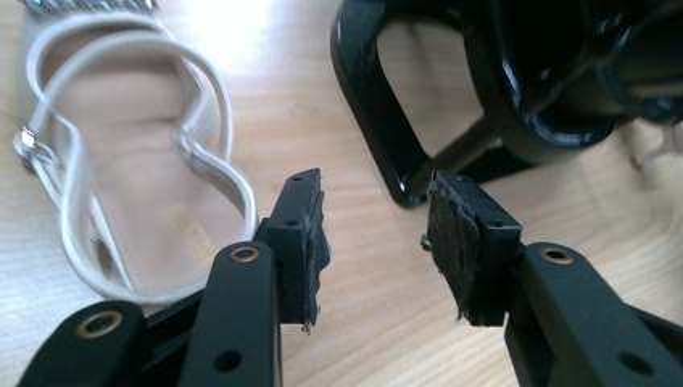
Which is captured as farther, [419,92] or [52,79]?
[419,92]

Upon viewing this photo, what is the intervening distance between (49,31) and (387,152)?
0.197 m

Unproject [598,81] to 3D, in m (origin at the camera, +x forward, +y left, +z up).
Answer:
(0.151, -0.113, 0.048)

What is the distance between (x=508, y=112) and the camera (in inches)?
6.57

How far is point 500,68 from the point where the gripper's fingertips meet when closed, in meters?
0.102

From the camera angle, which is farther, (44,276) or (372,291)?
(372,291)

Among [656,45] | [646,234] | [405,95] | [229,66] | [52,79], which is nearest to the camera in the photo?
[656,45]

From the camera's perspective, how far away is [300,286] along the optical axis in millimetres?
79

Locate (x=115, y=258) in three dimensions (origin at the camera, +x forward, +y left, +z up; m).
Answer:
(0.163, 0.106, -0.031)

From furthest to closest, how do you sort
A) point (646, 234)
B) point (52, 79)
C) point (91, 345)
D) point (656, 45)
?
1. point (646, 234)
2. point (52, 79)
3. point (656, 45)
4. point (91, 345)

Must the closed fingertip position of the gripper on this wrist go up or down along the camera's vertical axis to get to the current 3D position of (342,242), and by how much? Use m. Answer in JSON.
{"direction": "down", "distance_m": 0.024}

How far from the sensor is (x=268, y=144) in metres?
0.225

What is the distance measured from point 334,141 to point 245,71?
0.078m

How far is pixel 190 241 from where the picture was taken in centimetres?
18.0

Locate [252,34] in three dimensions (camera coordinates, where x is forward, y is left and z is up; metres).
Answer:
(0.259, 0.065, 0.117)

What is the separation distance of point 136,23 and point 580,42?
0.693 ft

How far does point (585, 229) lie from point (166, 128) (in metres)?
0.368

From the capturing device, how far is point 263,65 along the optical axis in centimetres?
25.1

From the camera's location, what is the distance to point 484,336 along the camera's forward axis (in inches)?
9.09

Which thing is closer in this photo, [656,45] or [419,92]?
[656,45]

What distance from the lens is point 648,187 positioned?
42.3 centimetres

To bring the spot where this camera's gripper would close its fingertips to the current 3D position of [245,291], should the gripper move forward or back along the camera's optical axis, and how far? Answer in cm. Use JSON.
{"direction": "back", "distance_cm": 5.2}

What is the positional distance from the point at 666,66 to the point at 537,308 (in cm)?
14.6

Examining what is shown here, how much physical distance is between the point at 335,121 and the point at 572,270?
0.208 m

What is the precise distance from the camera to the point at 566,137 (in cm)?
17.8

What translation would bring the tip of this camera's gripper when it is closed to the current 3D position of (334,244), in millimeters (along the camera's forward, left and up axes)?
(102, 14, -25)

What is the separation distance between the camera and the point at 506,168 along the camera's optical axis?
30.3 cm
